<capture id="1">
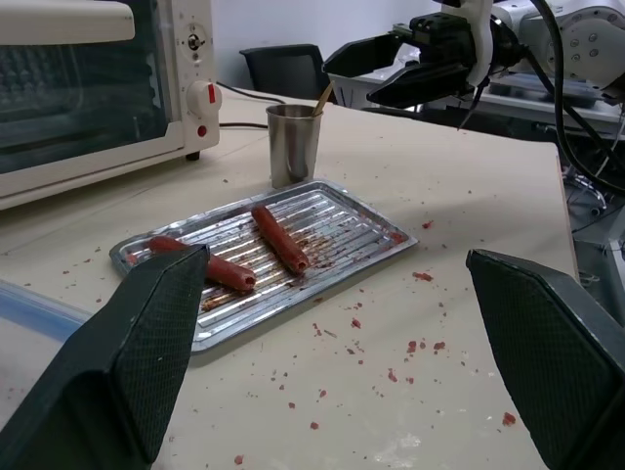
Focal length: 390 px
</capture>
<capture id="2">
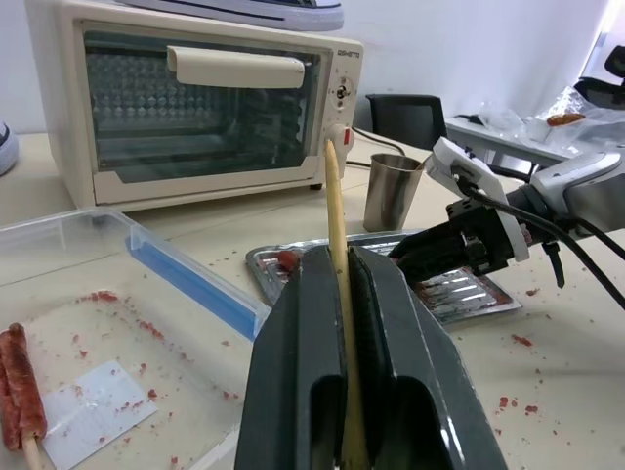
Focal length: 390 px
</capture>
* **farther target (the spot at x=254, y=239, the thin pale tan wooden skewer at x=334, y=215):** The spot at x=254, y=239.
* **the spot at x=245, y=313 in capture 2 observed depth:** 245 millimetres.
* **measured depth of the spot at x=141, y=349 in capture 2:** 247 millimetres.
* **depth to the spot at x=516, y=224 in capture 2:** 297 millimetres.
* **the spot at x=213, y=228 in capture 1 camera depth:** 334 millimetres.
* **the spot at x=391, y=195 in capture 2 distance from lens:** 445 millimetres.
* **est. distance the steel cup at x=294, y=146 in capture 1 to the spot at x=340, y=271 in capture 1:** 171 millimetres.
